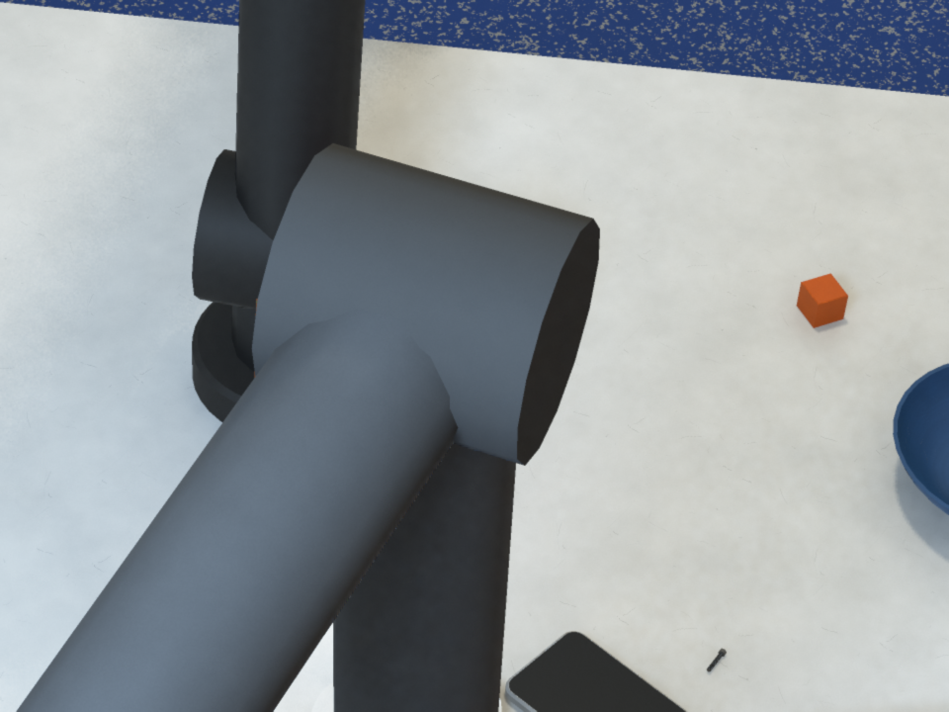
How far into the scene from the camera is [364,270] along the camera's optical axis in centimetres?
111.9

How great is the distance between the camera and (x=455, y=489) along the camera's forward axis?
1198mm

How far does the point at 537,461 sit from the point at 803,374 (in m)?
0.211

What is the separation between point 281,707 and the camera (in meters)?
1.880

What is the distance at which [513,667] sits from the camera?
1.930 metres

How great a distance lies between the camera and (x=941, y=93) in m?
3.675

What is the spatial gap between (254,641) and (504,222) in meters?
0.186

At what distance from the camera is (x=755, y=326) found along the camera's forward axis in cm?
216.2

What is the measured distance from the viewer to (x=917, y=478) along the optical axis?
2.039m

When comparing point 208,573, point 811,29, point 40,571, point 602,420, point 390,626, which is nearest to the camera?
point 208,573

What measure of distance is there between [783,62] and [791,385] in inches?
64.00

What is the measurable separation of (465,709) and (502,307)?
0.916 feet

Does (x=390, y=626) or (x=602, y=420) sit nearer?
(x=390, y=626)

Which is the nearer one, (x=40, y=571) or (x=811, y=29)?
(x=40, y=571)

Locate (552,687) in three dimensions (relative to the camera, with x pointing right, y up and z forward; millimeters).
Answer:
(49, -209, 1910)

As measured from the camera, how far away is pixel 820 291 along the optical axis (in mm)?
2155

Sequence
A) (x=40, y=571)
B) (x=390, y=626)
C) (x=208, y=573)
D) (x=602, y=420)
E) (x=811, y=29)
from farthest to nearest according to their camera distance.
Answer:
1. (x=811, y=29)
2. (x=602, y=420)
3. (x=40, y=571)
4. (x=390, y=626)
5. (x=208, y=573)

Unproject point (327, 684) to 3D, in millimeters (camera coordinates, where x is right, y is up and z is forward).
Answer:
(-92, -207, 1905)

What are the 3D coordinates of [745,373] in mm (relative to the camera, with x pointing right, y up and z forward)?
(191, -12, 2128)

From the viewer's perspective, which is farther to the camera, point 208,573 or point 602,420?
point 602,420

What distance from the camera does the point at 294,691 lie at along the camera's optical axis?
1892mm

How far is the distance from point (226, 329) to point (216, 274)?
4.35 inches

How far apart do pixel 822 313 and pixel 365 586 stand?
3.125ft
